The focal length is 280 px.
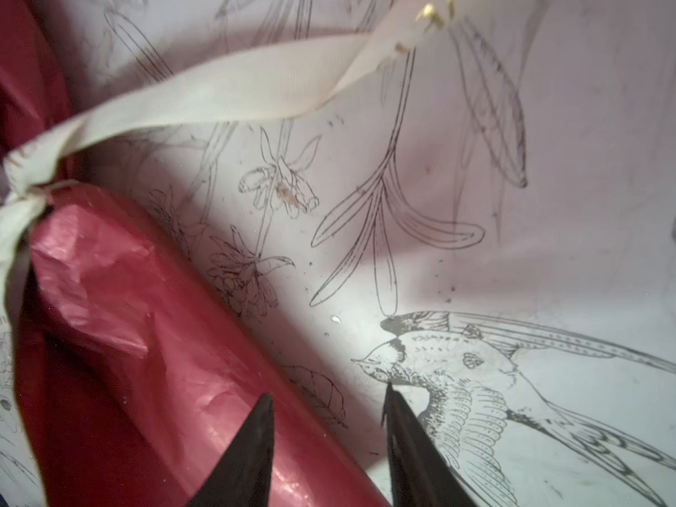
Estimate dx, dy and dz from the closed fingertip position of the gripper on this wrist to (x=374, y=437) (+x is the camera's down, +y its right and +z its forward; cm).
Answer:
(4.4, 2.4, 6.1)

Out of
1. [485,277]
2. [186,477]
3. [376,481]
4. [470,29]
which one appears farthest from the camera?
[376,481]

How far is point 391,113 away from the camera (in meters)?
0.105

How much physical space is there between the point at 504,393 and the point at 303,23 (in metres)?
0.162

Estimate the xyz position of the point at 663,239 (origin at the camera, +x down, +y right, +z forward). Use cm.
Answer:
(-0.4, 10.2, 9.4)

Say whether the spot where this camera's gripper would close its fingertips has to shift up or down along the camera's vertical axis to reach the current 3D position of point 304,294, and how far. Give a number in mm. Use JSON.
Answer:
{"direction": "up", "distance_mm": 29}

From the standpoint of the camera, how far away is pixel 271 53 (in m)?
0.111

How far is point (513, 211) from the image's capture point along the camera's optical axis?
0.103m

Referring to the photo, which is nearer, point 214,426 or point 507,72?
point 507,72

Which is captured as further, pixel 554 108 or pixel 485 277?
pixel 485 277

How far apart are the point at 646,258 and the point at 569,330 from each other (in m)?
0.032

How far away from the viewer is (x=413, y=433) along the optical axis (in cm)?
7.5

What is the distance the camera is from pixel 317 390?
159 mm

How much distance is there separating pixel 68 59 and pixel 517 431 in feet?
0.908

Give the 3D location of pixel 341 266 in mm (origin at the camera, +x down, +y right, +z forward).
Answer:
(5, 1, 131)

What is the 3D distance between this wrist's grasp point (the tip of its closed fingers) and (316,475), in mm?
48

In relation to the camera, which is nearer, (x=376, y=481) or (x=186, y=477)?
(x=186, y=477)

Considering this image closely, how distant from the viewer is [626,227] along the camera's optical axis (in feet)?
0.312

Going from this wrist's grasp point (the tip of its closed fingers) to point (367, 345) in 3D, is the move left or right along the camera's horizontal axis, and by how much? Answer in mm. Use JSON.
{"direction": "right", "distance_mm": 18}

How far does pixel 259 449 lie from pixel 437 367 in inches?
3.42

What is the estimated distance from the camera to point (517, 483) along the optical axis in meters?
0.137

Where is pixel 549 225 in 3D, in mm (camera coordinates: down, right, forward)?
(-9, 73, 101)

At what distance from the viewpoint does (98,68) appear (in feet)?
0.455

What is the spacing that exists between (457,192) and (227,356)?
0.114 meters

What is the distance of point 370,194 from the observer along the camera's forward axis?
117 millimetres

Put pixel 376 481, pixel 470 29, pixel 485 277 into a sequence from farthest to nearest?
1. pixel 376 481
2. pixel 485 277
3. pixel 470 29

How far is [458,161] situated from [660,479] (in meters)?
0.139
